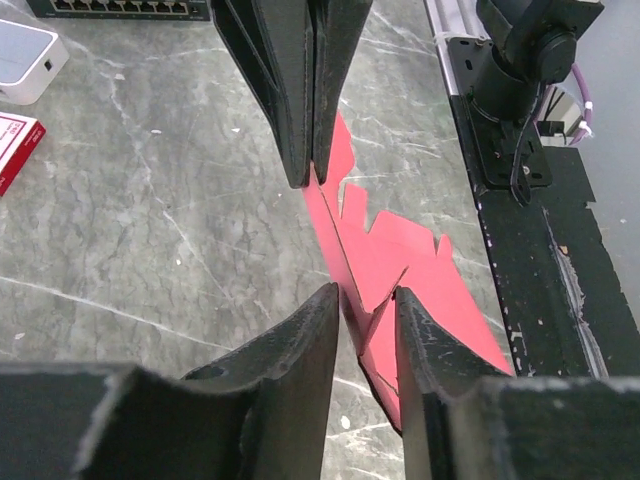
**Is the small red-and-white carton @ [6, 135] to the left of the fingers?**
Yes.

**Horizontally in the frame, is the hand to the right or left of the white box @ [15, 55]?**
right

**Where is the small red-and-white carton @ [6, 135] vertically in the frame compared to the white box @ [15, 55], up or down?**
down

